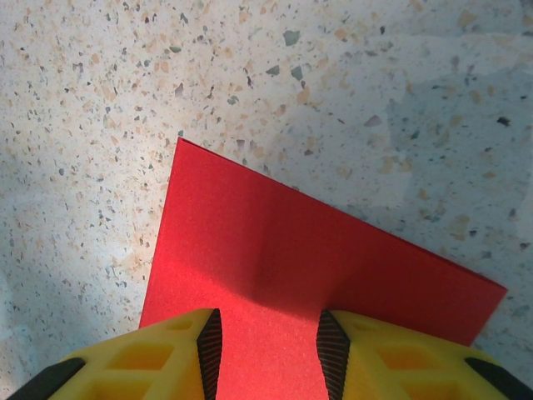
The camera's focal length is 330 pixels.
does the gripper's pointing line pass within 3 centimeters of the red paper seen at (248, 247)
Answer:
Yes.
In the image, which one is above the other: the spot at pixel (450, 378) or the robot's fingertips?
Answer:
The robot's fingertips.
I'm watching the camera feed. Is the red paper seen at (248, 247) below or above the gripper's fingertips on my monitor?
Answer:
Above.
